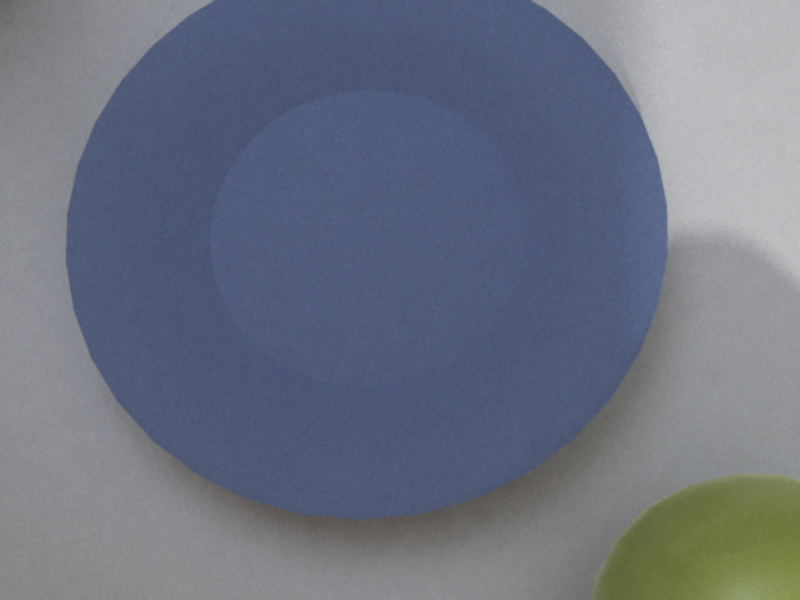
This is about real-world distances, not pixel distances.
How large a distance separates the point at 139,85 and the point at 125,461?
106 millimetres

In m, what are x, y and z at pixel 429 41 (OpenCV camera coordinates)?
(0.009, -0.077, 0.253)

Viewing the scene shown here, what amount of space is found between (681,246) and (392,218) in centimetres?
8.3

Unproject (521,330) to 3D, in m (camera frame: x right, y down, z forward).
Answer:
(0.033, 0.008, 0.231)

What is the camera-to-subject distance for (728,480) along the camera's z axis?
18.3 centimetres

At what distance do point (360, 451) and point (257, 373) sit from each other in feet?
0.119

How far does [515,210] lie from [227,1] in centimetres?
10.4

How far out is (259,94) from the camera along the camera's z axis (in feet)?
0.831

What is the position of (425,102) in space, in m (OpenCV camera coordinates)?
(0.008, -0.059, 0.255)

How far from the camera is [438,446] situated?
0.216 metres

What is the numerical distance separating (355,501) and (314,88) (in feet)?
0.406

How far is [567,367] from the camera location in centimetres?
22.0

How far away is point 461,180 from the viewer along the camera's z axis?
0.813 feet

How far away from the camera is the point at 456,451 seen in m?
0.214

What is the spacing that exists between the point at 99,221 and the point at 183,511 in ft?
0.268

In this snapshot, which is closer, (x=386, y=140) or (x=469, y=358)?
(x=469, y=358)

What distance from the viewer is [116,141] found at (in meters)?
0.239

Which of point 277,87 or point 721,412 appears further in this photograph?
point 277,87

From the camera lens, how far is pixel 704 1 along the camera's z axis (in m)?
0.268

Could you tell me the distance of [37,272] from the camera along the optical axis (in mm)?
247
